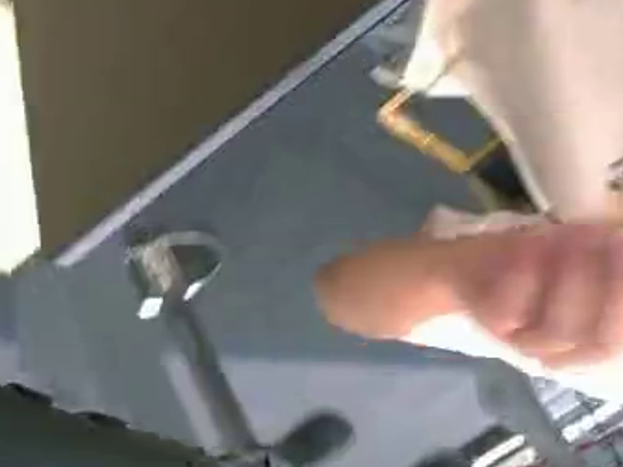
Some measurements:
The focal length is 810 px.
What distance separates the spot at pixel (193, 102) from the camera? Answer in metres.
Approximately 0.208 m.
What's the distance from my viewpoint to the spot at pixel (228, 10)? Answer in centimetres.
I'd say 21.7 cm.
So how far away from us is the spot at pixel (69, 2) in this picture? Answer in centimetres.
27.0 cm.
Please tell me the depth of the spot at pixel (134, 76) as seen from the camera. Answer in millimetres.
230 mm from the camera.
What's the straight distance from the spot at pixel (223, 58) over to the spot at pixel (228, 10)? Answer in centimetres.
roughly 1.6 cm
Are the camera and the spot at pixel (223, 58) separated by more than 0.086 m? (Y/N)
Y
